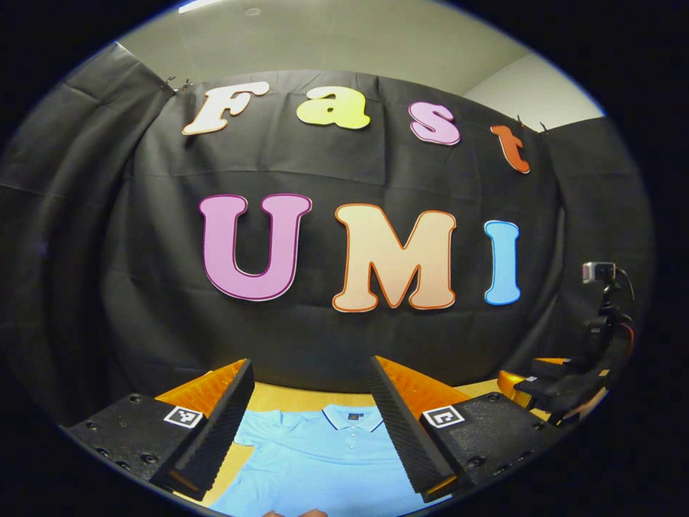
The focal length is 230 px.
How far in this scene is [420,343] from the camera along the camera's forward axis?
554 mm

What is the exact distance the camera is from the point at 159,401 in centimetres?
5.4

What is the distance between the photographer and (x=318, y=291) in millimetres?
546

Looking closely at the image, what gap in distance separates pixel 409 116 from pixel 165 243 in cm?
92.2

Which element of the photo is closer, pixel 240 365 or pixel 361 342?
pixel 240 365

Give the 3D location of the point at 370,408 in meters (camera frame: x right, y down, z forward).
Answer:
(0.084, 0.440, 0.476)

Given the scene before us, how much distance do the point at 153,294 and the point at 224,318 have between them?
264 millimetres

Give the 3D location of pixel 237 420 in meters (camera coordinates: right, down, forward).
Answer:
(-0.053, 0.099, 0.083)

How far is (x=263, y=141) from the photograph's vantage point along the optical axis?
0.577 meters

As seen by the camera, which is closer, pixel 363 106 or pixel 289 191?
pixel 289 191

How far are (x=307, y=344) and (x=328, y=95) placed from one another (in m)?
0.931

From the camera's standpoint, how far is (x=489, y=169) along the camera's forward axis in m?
0.605

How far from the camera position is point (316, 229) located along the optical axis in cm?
54.7

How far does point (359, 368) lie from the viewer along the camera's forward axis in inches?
21.96

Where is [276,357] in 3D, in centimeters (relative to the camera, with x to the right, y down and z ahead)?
(-17.7, 30.8, 55.0)

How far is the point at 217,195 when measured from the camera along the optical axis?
0.537 metres

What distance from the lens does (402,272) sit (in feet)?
1.804

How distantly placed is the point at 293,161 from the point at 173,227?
0.411m

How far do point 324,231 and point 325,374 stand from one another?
43.6 centimetres

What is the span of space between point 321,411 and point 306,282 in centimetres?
38.7

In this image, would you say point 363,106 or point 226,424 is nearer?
point 226,424

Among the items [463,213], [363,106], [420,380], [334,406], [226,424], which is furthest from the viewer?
[363,106]

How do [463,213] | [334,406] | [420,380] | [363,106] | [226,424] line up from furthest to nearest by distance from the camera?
[363,106] → [463,213] → [334,406] → [420,380] → [226,424]
